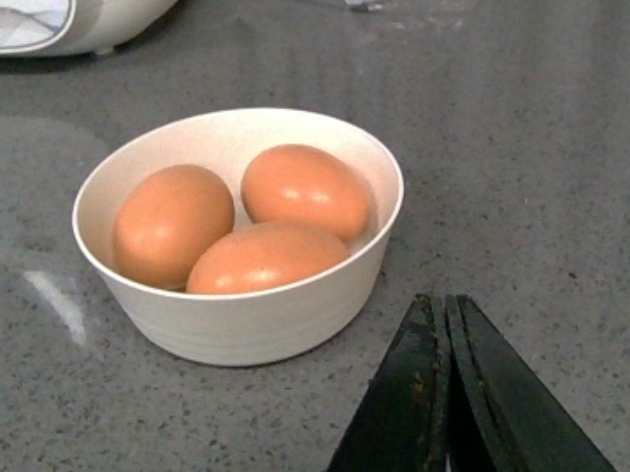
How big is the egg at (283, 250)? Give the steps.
True size ≈ 4.9 cm
Edge pixels: (192, 274), (337, 237)
Size in pixels = √((337 − 192)² + (274 − 237)²) = 150 px
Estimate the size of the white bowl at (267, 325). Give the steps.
True size ≈ 10.4 cm
Edge pixels: (76, 237), (388, 237)
Size in pixels = 388 − 76 = 312 px
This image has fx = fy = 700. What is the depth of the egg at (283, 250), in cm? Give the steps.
Depth = focal length × true size ÷ size in pixels = 700 × 4.9 ÷ 150 = 22.9 cm
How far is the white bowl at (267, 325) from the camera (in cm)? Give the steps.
Depth = focal length × true size ÷ size in pixels = 700 × 10.4 ÷ 312 = 23.3 cm
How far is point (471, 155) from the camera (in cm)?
36.2
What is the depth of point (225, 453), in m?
0.214
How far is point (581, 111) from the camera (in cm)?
40.0
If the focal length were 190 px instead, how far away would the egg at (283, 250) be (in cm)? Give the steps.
Depth = focal length × true size ÷ size in pixels = 190 × 4.9 ÷ 150 = 6.2 cm
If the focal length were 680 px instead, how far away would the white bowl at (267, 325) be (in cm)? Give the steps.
Depth = focal length × true size ÷ size in pixels = 680 × 10.4 ÷ 312 = 22.7 cm
